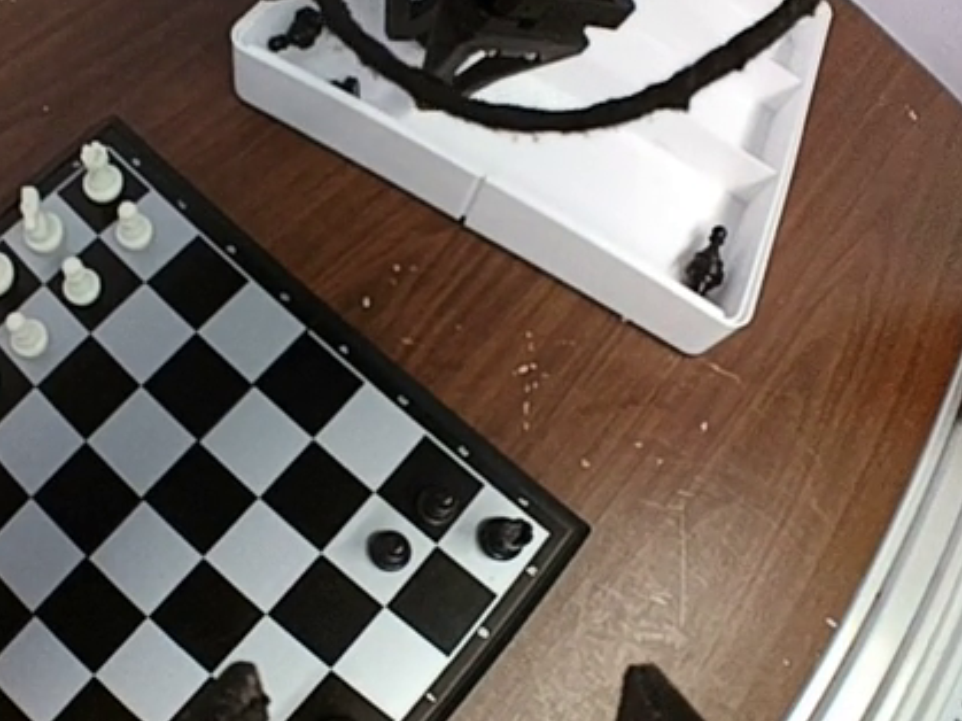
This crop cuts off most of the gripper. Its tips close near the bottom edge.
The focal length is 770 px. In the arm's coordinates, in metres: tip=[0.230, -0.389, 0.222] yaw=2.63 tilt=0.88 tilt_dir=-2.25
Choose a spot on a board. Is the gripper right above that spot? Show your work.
Board: pixel (152, 510)
Spot straight below the gripper: (340, 664)
Error right in the picture ~ -0.073 m
Error up in the picture ~ 0.053 m
Picture right, in the arm's axes = (cos(yaw), sin(yaw)) = (cos(2.63), sin(2.63)) = (-0.872, 0.490)
Picture up, in the arm's axes = (-sin(yaw), cos(yaw)) = (-0.490, -0.872)
Move = error right * picture right + error up * picture up = -0.073 * (-0.872, 0.490) + 0.053 * (-0.490, -0.872) = (0.038, -0.082) m
Goal = tip + move = (0.230, -0.389) + (0.038, -0.082) = (0.268, -0.471) m
Length of the move = sqrt(0.038**2 + (-0.082)**2) = 0.090 m
Lined up (within 0.02 m)? 0.090 >= 0.02, so no
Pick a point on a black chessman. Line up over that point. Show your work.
Black chessman: pixel (703, 274)
Spot straight below the gripper: (340, 664)
Error right in the picture ~ 0.165 m
Error up in the picture ~ 0.175 m
Picture right, in the arm's axes = (cos(yaw), sin(yaw)) = (cos(2.63), sin(2.63)) = (-0.872, 0.490)
Picture up, in the arm's axes = (-sin(yaw), cos(yaw)) = (-0.490, -0.872)
Move = error right * picture right + error up * picture up = 0.165 * (-0.872, 0.490) + 0.175 * (-0.490, -0.872) = (-0.230, -0.072) m
Goal = tip + move = (0.230, -0.389) + (-0.230, -0.072) = (0.000, -0.461) m
Length of the move = sqrt((-0.230)**2 + (-0.072)**2) = 0.241 m
Lined up before the move (within 0.02 m)? 0.241 >= 0.02, so no
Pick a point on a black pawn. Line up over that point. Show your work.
Black pawn: pixel (503, 538)
Spot straight below the gripper: (340, 664)
Error right in the picture ~ 0.058 m
Error up in the picture ~ 0.048 m
Picture right, in the arm's axes = (cos(yaw), sin(yaw)) = (cos(2.63), sin(2.63)) = (-0.872, 0.490)
Picture up, in the arm's axes = (-sin(yaw), cos(yaw)) = (-0.490, -0.872)
Move = error right * picture right + error up * picture up = 0.058 * (-0.872, 0.490) + 0.048 * (-0.490, -0.872) = (-0.074, -0.013) m
Goal = tip + move = (0.230, -0.389) + (-0.074, -0.013) = (0.156, -0.402) m
Length of the move = sqrt((-0.074)**2 + (-0.013)**2) = 0.075 m
Lined up before the move (within 0.02 m)? 0.075 >= 0.02, so no
